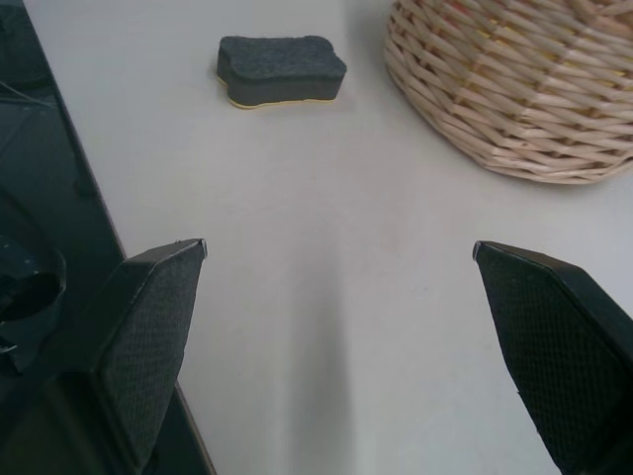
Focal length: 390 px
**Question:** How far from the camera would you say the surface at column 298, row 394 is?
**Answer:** Around 14.9 cm

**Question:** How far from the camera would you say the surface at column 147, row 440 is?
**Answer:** Around 6.7 cm

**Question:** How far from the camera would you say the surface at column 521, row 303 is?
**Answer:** Around 8.0 cm

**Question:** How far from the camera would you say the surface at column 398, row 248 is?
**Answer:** Around 20.0 cm

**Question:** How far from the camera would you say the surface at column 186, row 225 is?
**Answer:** Around 17.9 cm

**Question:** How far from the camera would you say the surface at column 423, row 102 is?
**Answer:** Around 24.9 cm

